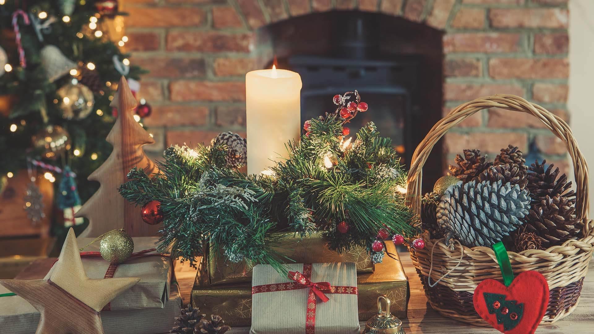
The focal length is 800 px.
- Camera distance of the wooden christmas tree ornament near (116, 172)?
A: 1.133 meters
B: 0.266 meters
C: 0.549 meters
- A: 1.133 meters
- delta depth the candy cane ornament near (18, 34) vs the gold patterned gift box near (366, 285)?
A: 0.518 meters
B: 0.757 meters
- B: 0.757 meters
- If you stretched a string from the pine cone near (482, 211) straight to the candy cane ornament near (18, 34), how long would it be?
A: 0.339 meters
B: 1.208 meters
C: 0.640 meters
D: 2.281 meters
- B: 1.208 meters
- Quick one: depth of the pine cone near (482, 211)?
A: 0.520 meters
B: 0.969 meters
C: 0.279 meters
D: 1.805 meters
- B: 0.969 meters
